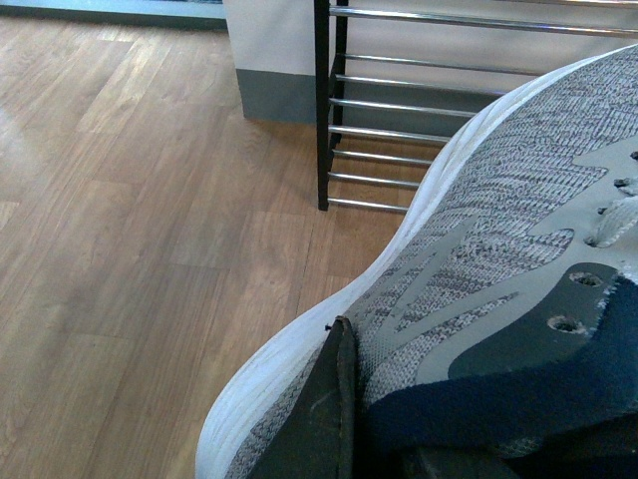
Q1. In this picture, how far from the camera is pixel (507, 274) (cm)? Roughly is fine.
A1. Around 8 cm.

Q2. Is pixel (121, 334) farther from the camera than pixel (245, 223)?
A2. Nope.

Q3. I need the actual distance from pixel (507, 274) to pixel (121, 334), not the on-screen one. (in cm) Roughly is fine.
A3. Around 62 cm.

